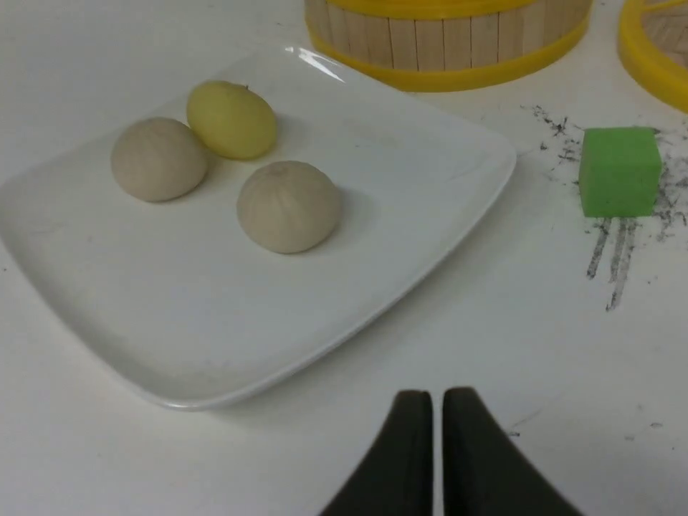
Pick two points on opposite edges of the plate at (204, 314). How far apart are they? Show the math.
Physical size ≈ 24.0 cm
Edge pixels: (64, 322), (457, 118)
Size in the image = √((457 - 64)² + (322 - 118)²) = 443 px
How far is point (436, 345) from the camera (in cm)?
29.9
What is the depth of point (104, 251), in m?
0.354
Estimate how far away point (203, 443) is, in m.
0.272
